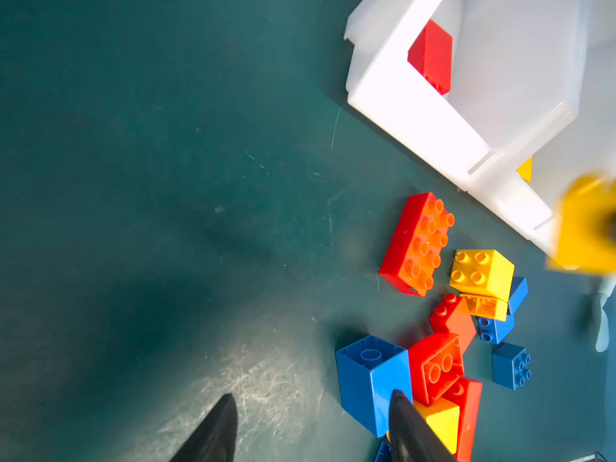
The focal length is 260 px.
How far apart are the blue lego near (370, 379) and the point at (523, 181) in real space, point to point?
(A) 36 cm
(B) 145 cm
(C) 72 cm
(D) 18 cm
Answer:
D
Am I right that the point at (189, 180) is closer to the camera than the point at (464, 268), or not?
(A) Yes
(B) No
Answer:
A
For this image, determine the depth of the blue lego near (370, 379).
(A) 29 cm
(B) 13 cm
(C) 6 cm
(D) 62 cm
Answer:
B
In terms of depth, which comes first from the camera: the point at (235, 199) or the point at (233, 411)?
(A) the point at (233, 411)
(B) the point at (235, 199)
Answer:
A
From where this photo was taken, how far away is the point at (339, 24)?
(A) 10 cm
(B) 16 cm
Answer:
B
